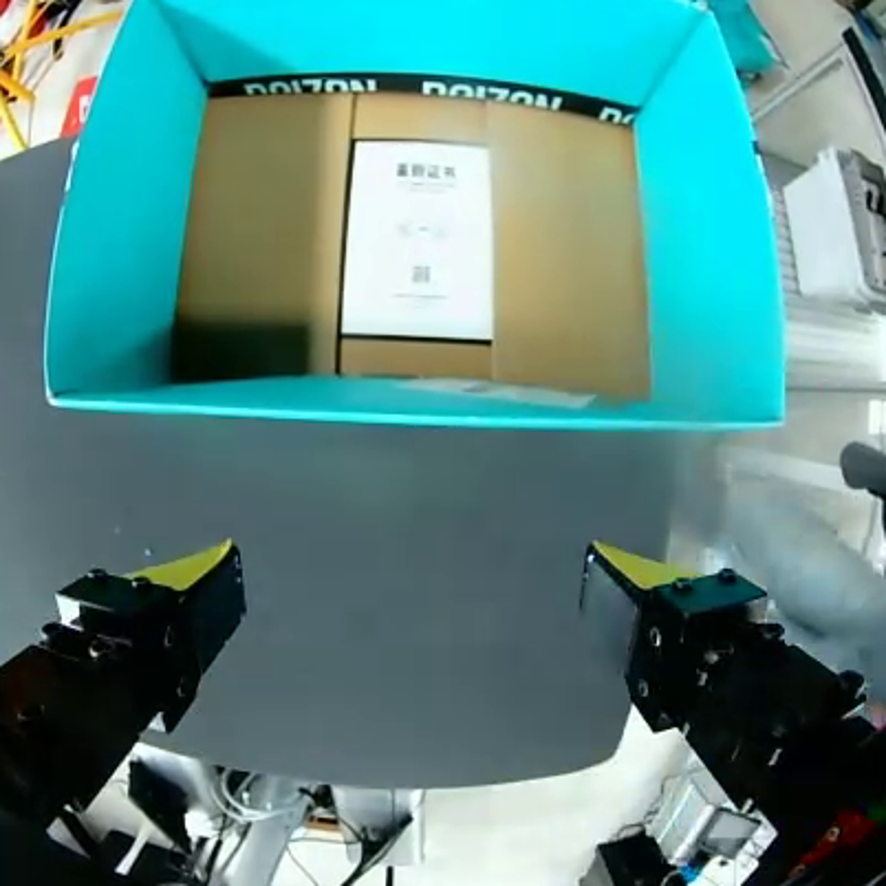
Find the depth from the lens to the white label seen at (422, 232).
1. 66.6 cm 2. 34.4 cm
2
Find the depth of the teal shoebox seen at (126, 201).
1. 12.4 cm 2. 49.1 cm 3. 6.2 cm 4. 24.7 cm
4
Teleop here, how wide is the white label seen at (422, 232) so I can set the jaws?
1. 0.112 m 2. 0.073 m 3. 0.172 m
1
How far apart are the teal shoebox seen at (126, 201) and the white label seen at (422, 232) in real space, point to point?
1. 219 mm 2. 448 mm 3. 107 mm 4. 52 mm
1
